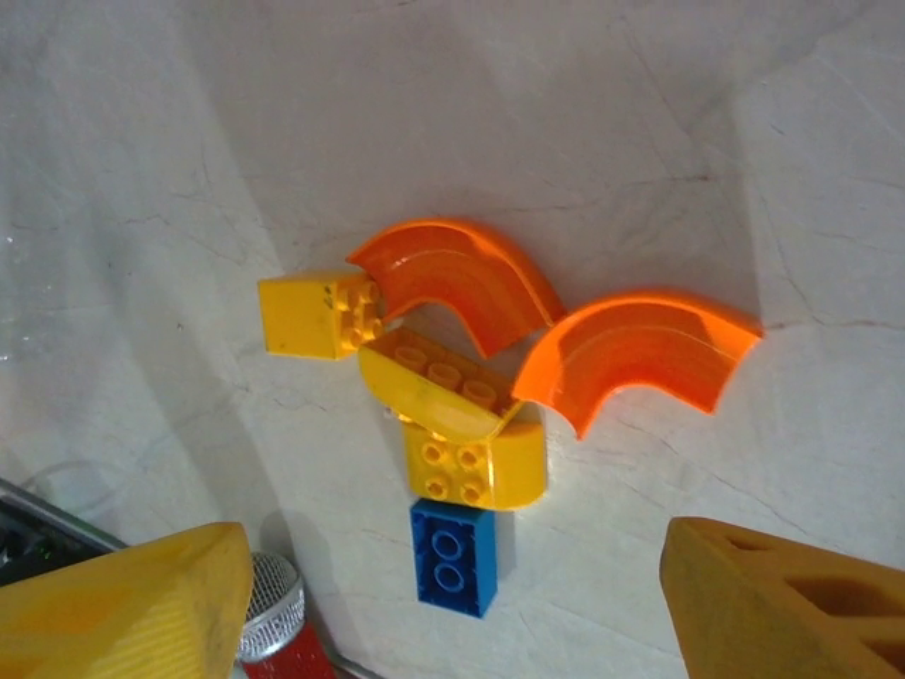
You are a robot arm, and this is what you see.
Prompt: Scanning the photo from right to left, which object comes up first: the yellow lego at pixel (318, 314) or the orange arch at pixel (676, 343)?
Response: The orange arch

Prompt: After giving the photo a quarter turn to the right, is the gripper below or above the orange arch?
Response: Above

Prompt: With y measured downward from the top of the image, whose center has the lower y number, the yellow lego at pixel (318, 314) or the blue brick at pixel (454, 538)?
Response: The yellow lego

Prompt: When the wrist drifts left in the image from above the blue brick at pixel (454, 538), is it going away from or toward the yellow lego at pixel (318, 314)?
Response: Toward

